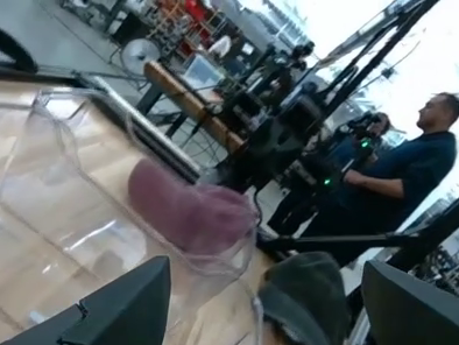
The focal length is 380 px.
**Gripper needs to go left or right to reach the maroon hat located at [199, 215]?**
left

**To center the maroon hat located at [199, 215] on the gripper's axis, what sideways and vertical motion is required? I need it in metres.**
left 0.074; down 0.135

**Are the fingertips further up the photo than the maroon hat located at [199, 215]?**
no

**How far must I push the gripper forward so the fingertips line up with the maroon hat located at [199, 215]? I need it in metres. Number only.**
0.422

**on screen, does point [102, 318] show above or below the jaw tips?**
below

